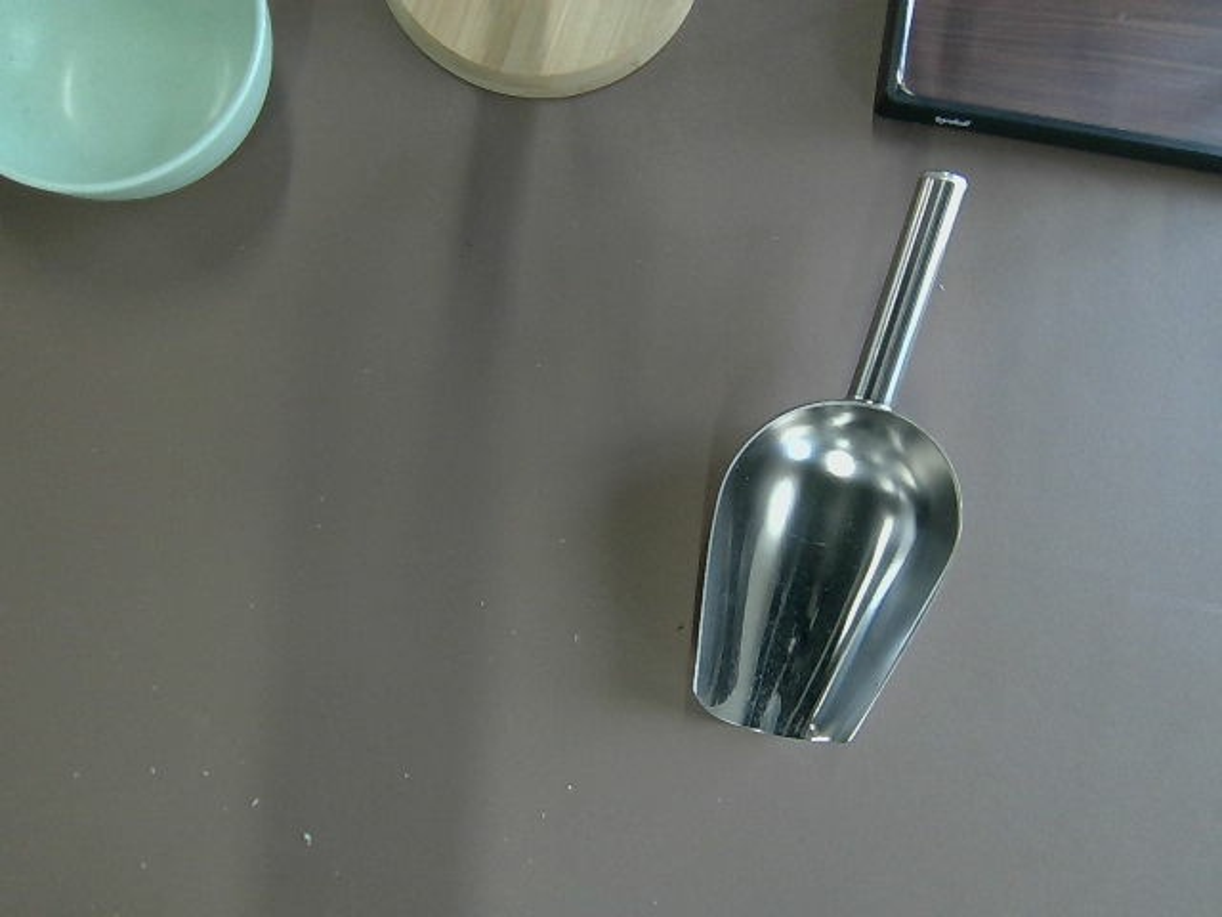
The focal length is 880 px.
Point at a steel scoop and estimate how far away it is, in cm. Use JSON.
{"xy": [833, 535], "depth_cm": 36.7}
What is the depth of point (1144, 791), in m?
0.388
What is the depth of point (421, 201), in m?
0.392
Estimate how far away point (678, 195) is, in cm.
39.5
